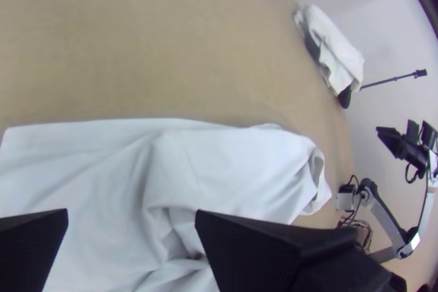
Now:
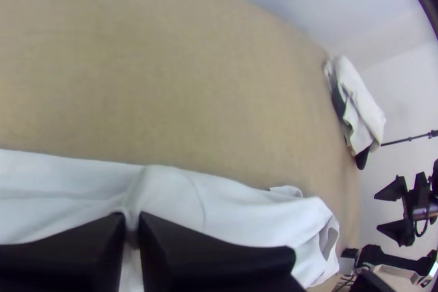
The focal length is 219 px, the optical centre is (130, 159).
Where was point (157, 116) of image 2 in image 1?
[141, 79]
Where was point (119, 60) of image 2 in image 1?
[101, 39]
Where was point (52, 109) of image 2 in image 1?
[55, 87]
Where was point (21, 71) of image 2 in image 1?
[22, 62]
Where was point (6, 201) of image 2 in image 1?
[32, 165]
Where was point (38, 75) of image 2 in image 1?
[37, 63]
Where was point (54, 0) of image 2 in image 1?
out of view
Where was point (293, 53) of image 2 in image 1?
[260, 7]
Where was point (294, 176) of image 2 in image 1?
[274, 116]
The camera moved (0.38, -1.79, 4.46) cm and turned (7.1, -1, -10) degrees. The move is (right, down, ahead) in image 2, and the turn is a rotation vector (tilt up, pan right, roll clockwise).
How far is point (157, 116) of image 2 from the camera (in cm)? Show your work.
Same point in image 1: (141, 79)
Lens distortion: too large to triangulate
Depth ≈ 20.9 cm
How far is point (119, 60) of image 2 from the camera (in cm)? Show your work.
Same point in image 1: (101, 39)
Lens distortion: too large to triangulate
Depth ≈ 20.5 cm
